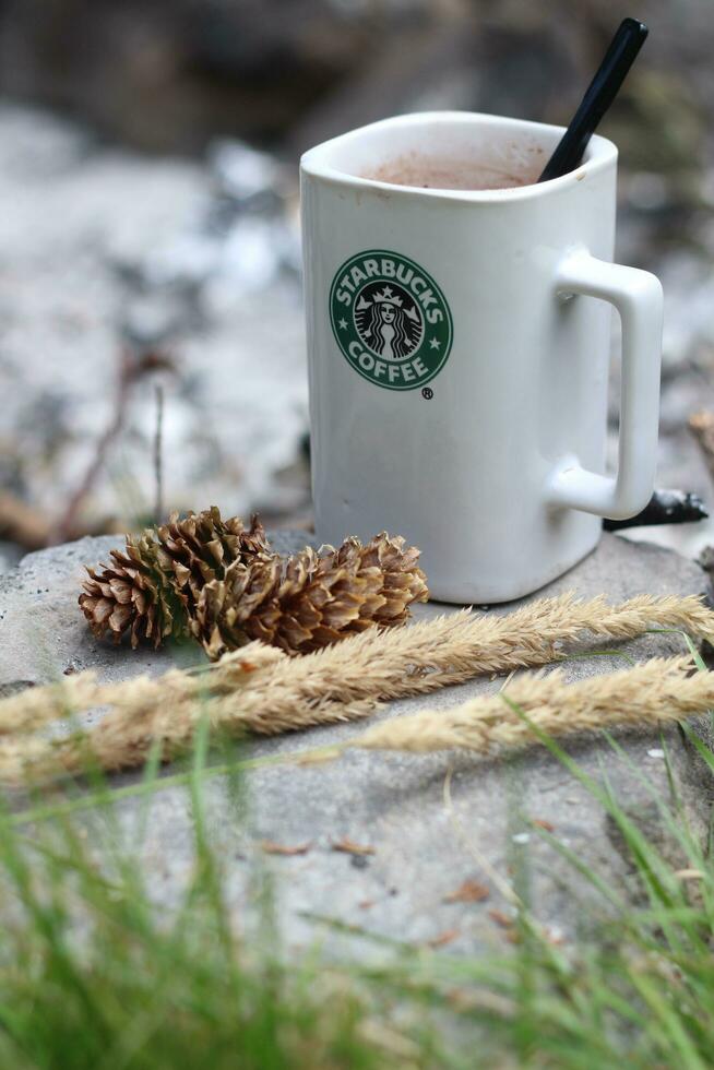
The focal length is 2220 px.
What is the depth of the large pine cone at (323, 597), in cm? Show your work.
Edge pixels: (191, 620), (425, 579)
Real size ≈ 5.2 cm
Size in pixels = √((425 − 191)² + (620 − 579)²) = 238 px
Depth = focal length × real size ÷ size in pixels = 2220 × 5.2 ÷ 238 = 48.5 cm
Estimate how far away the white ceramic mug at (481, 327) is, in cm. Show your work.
Edge pixels: (481, 114), (481, 605)
Real size ≈ 11.2 cm
Size in pixels = 605 − 114 = 491 px
Depth = focal length × real size ÷ size in pixels = 2220 × 11.2 ÷ 491 = 50.6 cm
